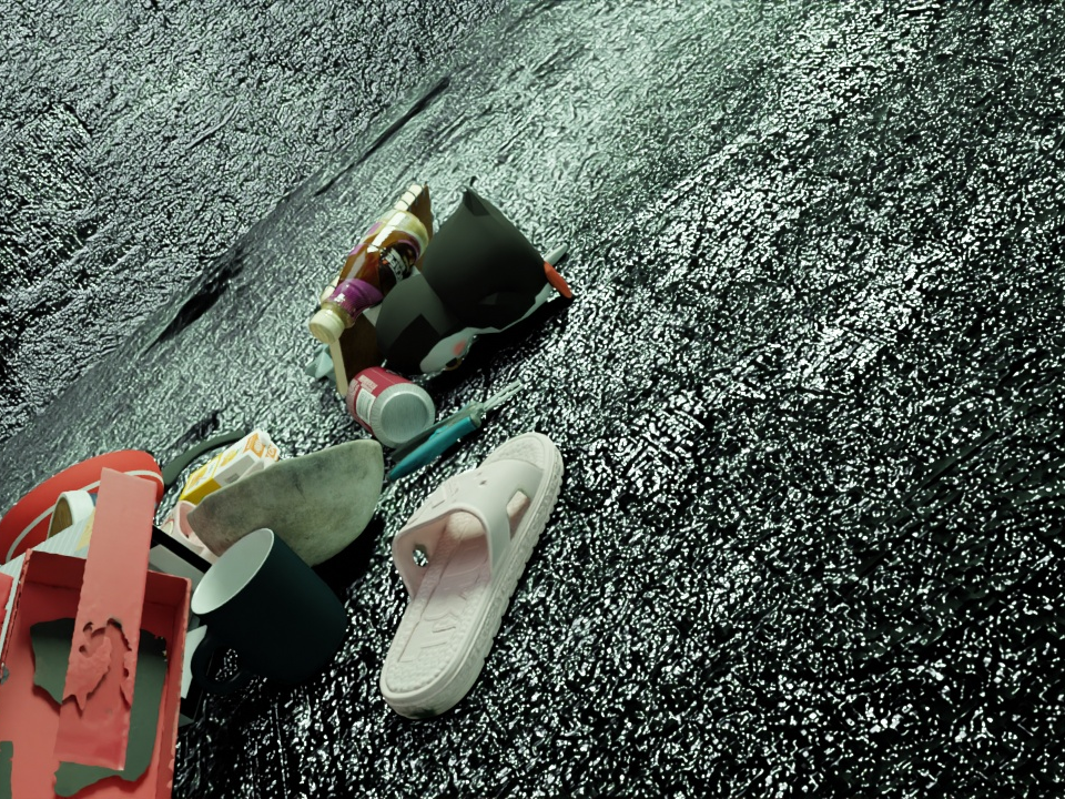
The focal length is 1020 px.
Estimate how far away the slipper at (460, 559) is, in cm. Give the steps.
Edges: (526, 433), (401, 715)
Real span across the line of sight ≈ 21.4 cm
Span in the image = sqrt((526 - 401)^2 + (715 - 433)^2) = 308 px
Distance = focal length * real span / span in the image = 1020 * 21.4 / 308 = 70.9 cm
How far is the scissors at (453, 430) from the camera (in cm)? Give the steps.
Edges: (387, 472), (523, 385)
Real span across the line of sight ≈ 14.5 cm
Span in the image = sqrt((523 - 387)^2 + (472 - 385)^2) = 161 px
Distance = focal length * real span / span in the image = 1020 * 14.5 / 161 = 91.9 cm
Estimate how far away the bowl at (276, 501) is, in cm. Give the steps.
Edges: (198, 538), (383, 451)
Real span across the line of sight ≈ 17.5 cm
Span in the image = sqrt((383 - 198)^2 + (538 - 451)^2) = 204 px
Distance = focal length * real span / span in the image = 1020 * 17.5 / 204 = 87.5 cm
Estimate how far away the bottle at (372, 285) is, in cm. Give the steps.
Edges: (419, 219), (315, 337)
Real span across the line of sight ≈ 16.3 cm
Span in the image = sqrt((419 - 315)^2 + (337 - 219)^2) = 157 px
Distance = focal length * real span / span in the image = 1020 * 16.3 / 157 = 105.9 cm
